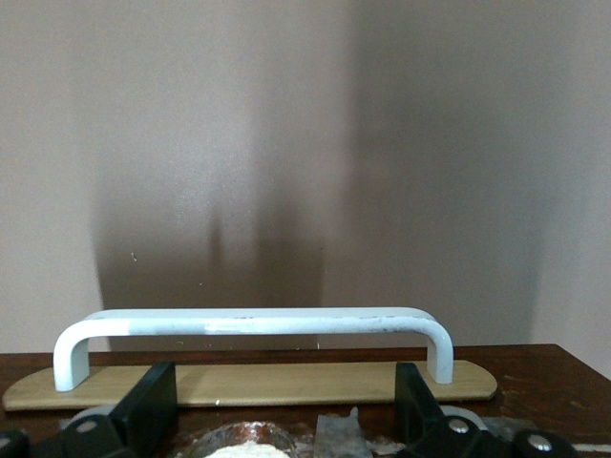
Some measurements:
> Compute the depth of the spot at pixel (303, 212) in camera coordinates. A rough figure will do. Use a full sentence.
The spot at pixel (303, 212) is at a depth of 285mm.
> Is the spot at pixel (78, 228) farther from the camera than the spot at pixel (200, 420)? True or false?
true
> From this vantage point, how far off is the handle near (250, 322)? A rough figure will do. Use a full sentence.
Relative to the camera, the handle near (250, 322) sits at a depth of 156mm.
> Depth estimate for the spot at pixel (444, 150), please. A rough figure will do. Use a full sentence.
The spot at pixel (444, 150) is at a depth of 278mm.
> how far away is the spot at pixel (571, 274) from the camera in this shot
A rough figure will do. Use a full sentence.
In this image, the depth of the spot at pixel (571, 274) is roughly 304mm.
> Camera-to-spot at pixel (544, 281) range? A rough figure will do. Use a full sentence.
Seen from the camera, the spot at pixel (544, 281) lies at a depth of 305mm.
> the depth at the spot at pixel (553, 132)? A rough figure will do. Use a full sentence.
From where the picture was taken, the spot at pixel (553, 132) is about 277mm away.
